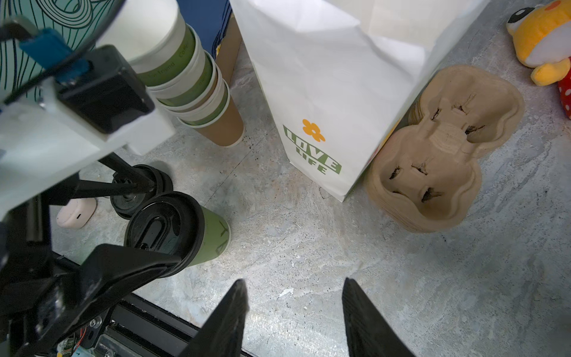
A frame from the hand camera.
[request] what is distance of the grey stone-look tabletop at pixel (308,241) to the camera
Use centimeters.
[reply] About 30.3 cm from the camera.
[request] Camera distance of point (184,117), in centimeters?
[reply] About 26.6 cm.
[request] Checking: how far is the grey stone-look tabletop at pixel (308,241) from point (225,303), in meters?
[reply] Roughly 0.236 m in a straight line.
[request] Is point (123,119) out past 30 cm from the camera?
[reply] nope
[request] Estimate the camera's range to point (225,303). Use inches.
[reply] The camera is 3.1 in from point (225,303).
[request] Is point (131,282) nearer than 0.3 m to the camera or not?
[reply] yep
